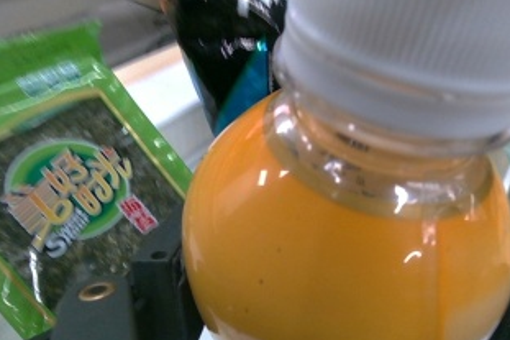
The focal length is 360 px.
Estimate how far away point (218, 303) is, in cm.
6.4
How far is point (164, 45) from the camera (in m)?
1.723
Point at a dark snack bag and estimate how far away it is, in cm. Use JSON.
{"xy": [228, 27], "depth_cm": 18.6}
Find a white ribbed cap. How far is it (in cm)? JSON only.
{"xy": [432, 64], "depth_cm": 4.6}
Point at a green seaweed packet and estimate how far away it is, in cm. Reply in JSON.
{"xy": [68, 173], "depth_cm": 17.4}
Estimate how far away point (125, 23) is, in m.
1.805
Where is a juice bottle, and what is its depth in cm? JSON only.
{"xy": [350, 238], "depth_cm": 5.6}
